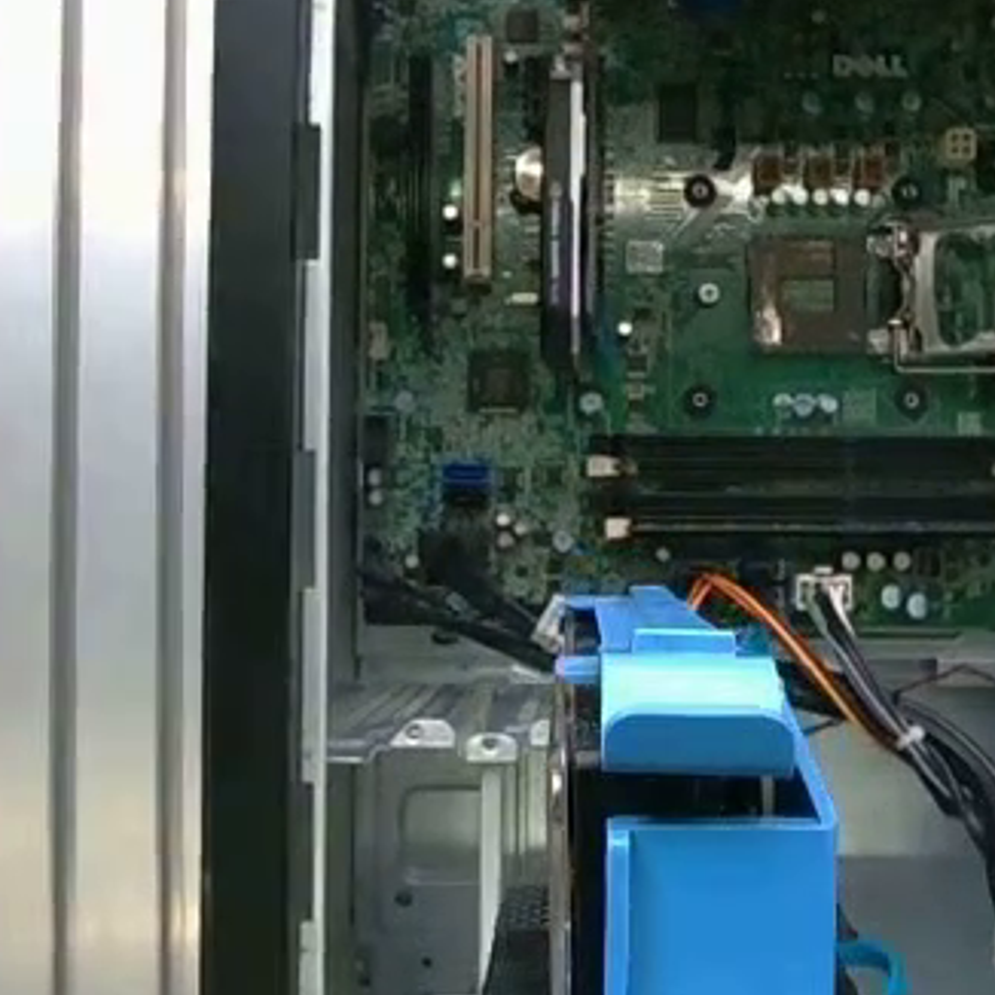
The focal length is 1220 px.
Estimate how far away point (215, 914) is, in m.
0.270
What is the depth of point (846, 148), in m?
0.433
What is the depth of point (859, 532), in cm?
41.6
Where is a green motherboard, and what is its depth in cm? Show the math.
Location: (828, 257)
Opposite edges: (709, 566), (729, 20)
Apparent span = √((729 − 709)² + (566 − 20)²) = 546 px
Real span ≈ 19.7 cm
Depth = focal length × real span ÷ apparent span = 1220 × 19.7 ÷ 546 = 44.0 cm
